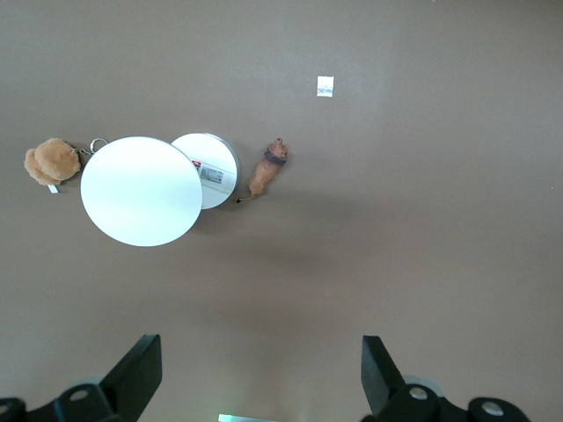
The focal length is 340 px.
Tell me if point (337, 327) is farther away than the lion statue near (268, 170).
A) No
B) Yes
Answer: B
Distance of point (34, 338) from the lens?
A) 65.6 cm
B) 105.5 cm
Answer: A
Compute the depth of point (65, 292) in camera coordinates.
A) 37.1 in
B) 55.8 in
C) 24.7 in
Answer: C
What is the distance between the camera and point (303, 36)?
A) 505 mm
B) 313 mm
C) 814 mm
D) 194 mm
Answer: A
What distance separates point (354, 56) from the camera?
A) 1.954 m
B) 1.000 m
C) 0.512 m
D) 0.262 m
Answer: C
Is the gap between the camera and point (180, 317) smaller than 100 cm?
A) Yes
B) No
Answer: A
